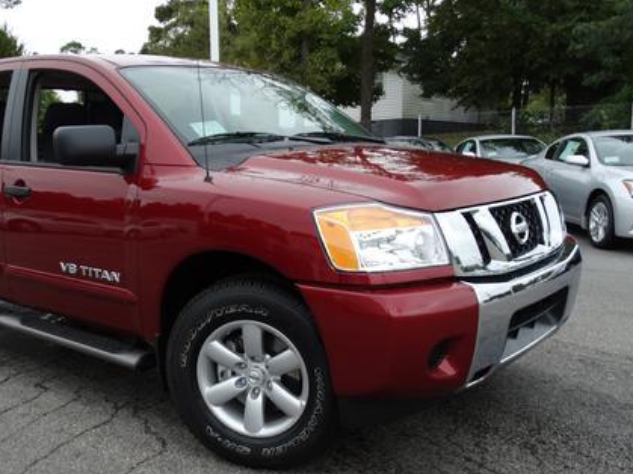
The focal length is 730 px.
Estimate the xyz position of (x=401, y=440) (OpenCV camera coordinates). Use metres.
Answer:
(0.38, 0.93, 3.34)

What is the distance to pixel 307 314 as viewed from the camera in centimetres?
277

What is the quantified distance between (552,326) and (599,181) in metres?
6.29

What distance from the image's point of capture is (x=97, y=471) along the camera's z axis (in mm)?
2985

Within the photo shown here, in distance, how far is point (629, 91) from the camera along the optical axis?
21.6 m

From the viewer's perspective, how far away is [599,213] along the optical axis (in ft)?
29.9

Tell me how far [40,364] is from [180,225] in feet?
6.49

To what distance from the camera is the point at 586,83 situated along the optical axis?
23.9 meters

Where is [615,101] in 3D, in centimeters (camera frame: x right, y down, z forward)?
(857, -386, 2221)

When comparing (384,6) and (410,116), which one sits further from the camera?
(410,116)

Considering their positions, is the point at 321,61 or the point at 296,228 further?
the point at 321,61

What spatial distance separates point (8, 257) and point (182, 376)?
56.6 inches

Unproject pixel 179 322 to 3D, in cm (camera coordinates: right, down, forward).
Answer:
(-59, 37, 310)

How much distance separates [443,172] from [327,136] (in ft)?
3.13

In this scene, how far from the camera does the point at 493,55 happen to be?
2847 centimetres

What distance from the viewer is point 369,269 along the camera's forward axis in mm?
2616

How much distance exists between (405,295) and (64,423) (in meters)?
1.93

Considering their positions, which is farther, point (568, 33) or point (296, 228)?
point (568, 33)

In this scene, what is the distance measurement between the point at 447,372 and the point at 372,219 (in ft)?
2.02

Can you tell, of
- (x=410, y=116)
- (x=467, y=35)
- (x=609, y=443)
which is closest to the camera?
(x=609, y=443)

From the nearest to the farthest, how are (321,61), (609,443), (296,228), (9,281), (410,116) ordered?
1. (296,228)
2. (609,443)
3. (9,281)
4. (321,61)
5. (410,116)

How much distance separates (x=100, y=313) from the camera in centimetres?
350

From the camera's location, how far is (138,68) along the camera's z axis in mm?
3713
